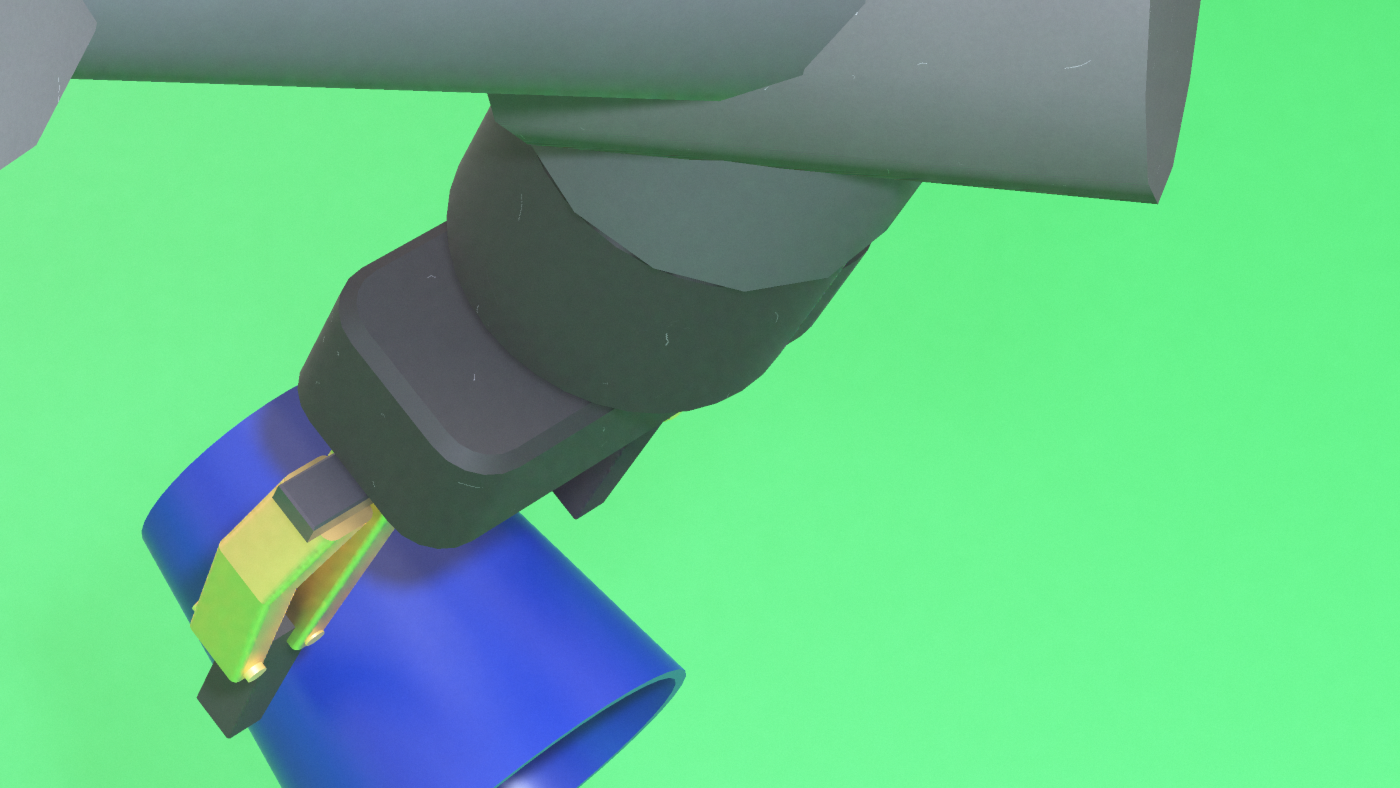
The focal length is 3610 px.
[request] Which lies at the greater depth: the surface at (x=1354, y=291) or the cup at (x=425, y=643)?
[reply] The surface at (x=1354, y=291) is farther.
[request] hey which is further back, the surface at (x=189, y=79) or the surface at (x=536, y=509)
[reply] The surface at (x=536, y=509) is deeper.
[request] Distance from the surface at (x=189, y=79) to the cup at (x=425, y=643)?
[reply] About 1.0 ft apart.
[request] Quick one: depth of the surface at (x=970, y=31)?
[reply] That's 1.7 ft.
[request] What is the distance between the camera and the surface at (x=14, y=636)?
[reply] It's about 5.1 ft away.
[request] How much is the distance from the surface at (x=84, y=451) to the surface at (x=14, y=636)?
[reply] Roughly 0.7 ft.
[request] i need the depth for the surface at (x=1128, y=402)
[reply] The surface at (x=1128, y=402) sits about 6.2 ft away.
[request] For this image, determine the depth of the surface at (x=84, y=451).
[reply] 5.8 ft.
